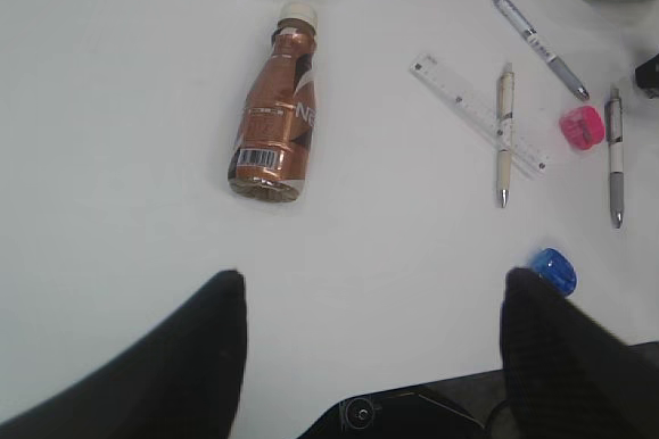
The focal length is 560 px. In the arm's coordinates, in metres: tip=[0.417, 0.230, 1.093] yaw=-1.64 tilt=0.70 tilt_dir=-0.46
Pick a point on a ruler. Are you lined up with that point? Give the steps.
Ruler: pixel (474, 114)
Where the gripper would land, going straight down: (234, 316)
Error right in the picture ≈ 0.209 m
Error up in the picture ≈ 0.186 m
Picture right, in the arm's axes = (cos(yaw), sin(yaw)) = (cos(-1.64), sin(-1.64)) = (-0.069, -0.998)
Picture up, in the arm's axes = (-sin(yaw), cos(yaw)) = (0.998, -0.069)
Move = error right × picture right + error up × picture up = 0.209 × (-0.069, -0.998) + 0.186 × (0.998, -0.069) = (0.171, -0.221) m
Goal = tip + move = (0.417, 0.230) + (0.171, -0.221) = (0.588, 0.009) m
Distance to move = √(0.171² + (-0.221)²) = 0.279 m
Lined up (within 0.02 m)? 0.279 ≥ 0.02, so no
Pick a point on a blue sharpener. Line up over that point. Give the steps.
Blue sharpener: pixel (554, 273)
Where the gripper would land, going straight down: (234, 316)
Error right in the picture ≈ 0.270 m
Error up in the picture ≈ 0.039 m
Picture right, in the arm's axes = (cos(yaw), sin(yaw)) = (cos(-1.64), sin(-1.64)) = (-0.069, -0.998)
Picture up, in the arm's axes = (-sin(yaw), cos(yaw)) = (0.998, -0.069)
Move = error right × picture right + error up × picture up = 0.270 × (-0.069, -0.998) + 0.039 × (0.998, -0.069) = (0.020, -0.272) m
Goal = tip + move = (0.417, 0.230) + (0.020, -0.272) = (0.437, -0.042) m
Distance to move = √(0.020² + (-0.272)²) = 0.273 m
Lined up before moving (within 0.02 m)? 0.273 ≥ 0.02, so no
